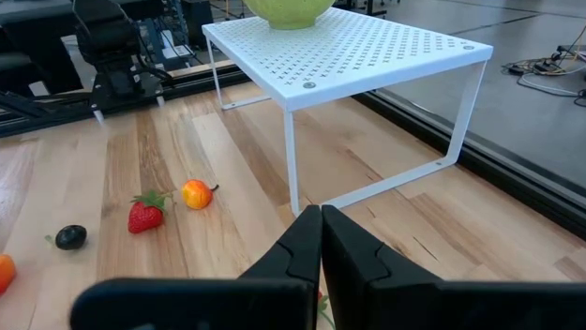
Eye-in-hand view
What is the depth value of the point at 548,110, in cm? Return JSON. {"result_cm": 227.7}
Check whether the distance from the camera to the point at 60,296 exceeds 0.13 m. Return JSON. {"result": true}
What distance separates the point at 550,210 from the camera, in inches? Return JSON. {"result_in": 11.4}
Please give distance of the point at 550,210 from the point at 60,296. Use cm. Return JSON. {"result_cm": 45.4}
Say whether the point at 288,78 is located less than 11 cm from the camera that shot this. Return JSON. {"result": false}
